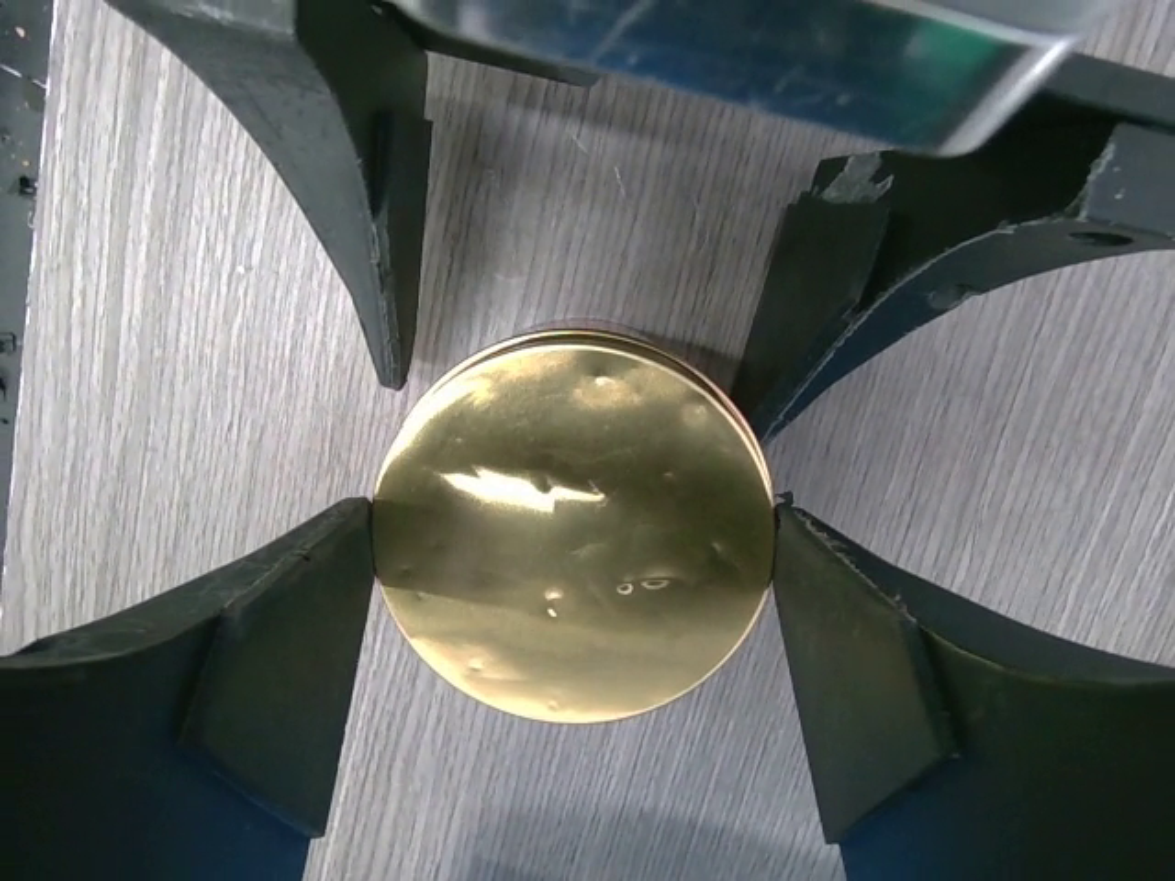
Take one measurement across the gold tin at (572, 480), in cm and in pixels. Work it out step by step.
Physical size ≈ 8.2 cm
Endpoints: (572, 331), (572, 722)
Size in pixels = 722 - 331 = 391 px
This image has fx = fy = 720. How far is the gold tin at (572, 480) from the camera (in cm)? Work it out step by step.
Depth = focal length × physical size / size in pixels = 720 × 8.2 / 391 = 15.1 cm
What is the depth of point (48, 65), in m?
0.187
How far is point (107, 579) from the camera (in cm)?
21.7
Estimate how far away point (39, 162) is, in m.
0.198
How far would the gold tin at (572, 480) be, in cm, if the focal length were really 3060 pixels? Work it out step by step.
Depth = focal length × physical size / size in pixels = 3060 × 8.2 / 391 = 64.2 cm
